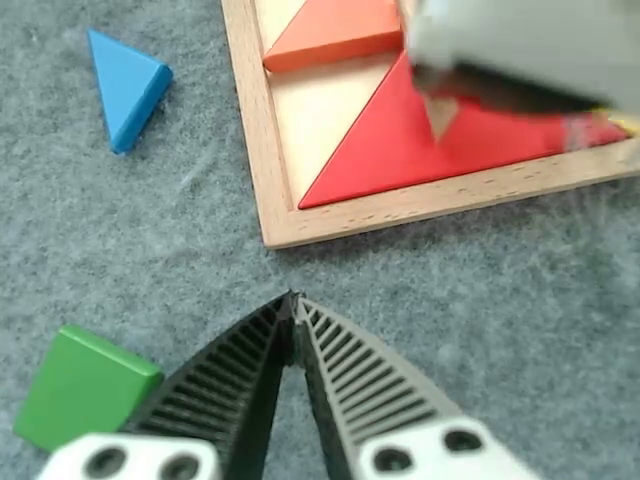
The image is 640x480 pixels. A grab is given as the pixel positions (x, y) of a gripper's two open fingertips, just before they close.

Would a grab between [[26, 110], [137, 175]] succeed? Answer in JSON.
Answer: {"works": false, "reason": "slips"}

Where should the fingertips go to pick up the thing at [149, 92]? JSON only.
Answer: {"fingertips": [[80, 109], [204, 62]]}

